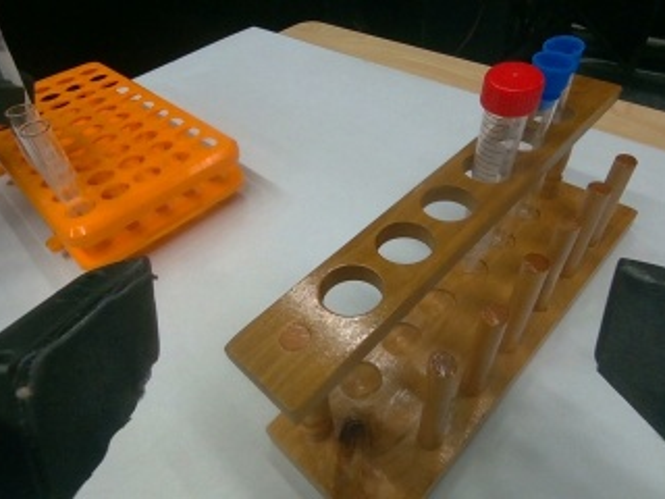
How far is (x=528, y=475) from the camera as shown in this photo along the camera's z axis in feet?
0.619

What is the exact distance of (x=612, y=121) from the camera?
0.403m

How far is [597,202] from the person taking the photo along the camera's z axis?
0.205 m

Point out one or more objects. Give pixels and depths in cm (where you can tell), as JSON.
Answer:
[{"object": "orange rack", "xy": [140, 156], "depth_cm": 30.6}, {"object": "uncapped clear tube", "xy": [46, 156]}, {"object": "wooden rack", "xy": [431, 302]}]

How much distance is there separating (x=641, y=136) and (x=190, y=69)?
1.513ft

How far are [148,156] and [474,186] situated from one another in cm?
21.9

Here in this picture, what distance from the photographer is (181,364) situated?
0.797 ft

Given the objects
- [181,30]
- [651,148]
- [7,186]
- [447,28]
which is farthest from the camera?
[447,28]

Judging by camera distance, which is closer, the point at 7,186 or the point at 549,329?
the point at 549,329

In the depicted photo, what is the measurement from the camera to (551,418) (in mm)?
204

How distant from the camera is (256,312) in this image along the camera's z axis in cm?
26.3

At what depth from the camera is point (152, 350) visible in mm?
85

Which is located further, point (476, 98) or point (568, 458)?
point (476, 98)

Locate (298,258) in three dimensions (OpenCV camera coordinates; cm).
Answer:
(-2.2, 0.6, 29.0)

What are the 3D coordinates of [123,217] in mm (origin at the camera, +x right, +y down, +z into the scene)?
(-125, -19, 268)

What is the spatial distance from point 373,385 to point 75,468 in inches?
6.19

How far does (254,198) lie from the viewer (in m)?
0.338

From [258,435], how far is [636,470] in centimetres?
16.3
